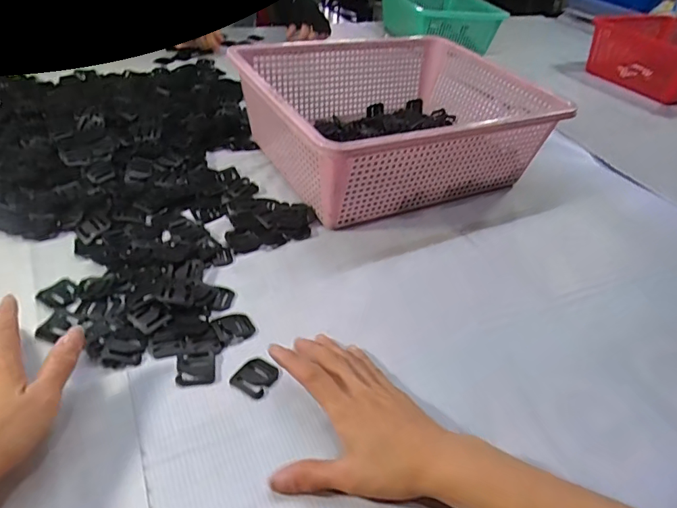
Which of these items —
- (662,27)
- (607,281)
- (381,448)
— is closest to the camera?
(381,448)

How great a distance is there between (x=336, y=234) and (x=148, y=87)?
44.6cm

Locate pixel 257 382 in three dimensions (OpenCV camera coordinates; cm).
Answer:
(-6.6, 10.5, 38.3)

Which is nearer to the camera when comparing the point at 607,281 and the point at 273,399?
the point at 273,399

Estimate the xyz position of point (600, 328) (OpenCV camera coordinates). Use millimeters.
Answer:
(257, 73, 459)

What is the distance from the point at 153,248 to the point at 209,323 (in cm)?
12.1

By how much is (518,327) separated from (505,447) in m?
0.121

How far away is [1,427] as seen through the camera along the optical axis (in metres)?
0.281

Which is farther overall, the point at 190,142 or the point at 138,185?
the point at 190,142

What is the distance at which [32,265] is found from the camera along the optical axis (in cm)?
46.4

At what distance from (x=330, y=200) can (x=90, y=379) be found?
0.934ft

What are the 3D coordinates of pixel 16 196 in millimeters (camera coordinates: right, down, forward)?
(-358, -64, 522)

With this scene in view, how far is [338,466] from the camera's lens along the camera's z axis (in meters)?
0.316

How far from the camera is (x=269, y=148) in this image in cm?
68.5

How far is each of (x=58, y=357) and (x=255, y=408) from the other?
0.146m

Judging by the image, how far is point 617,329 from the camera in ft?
1.506

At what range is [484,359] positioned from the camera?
41.8cm

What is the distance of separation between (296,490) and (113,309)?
0.238m

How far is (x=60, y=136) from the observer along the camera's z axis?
0.608 metres

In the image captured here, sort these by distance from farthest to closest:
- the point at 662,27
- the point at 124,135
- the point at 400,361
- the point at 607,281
the point at 662,27
the point at 124,135
the point at 607,281
the point at 400,361

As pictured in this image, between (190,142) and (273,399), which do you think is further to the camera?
(190,142)

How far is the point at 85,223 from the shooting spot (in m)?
0.507

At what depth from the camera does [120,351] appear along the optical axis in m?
0.389
